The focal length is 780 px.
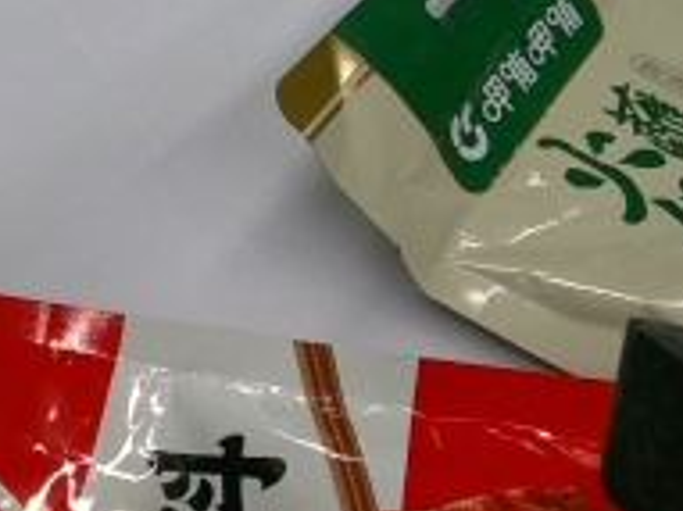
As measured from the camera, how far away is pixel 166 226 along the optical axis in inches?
6.91

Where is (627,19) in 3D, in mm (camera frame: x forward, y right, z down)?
(224, 72, -60)

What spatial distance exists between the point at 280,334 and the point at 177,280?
0.026 meters

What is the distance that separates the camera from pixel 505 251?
0.172 meters

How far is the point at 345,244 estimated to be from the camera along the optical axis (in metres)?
0.178

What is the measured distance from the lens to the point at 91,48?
0.671ft

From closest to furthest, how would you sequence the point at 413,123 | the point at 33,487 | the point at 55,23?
the point at 33,487 < the point at 413,123 < the point at 55,23

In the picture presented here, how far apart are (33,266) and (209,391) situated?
0.053 m

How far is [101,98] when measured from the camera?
19.5 centimetres

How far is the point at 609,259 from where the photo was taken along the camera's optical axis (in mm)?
172

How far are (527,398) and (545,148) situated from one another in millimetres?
70

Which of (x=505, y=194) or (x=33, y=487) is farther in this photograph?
(x=505, y=194)

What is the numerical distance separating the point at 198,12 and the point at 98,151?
0.055 m

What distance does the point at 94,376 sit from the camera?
14.6 centimetres

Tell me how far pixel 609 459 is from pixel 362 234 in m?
0.090

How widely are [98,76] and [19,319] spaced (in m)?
0.077

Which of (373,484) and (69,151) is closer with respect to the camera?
(373,484)

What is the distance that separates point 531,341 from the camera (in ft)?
0.535

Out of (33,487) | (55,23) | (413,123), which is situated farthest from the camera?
(55,23)

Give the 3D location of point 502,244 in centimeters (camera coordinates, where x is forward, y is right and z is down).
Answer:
(17.4, 3.3, -0.2)

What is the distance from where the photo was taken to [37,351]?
14.8 centimetres

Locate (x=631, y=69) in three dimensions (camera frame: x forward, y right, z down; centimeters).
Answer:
(21.3, 6.9, -4.5)

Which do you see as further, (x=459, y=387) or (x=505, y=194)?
(x=505, y=194)
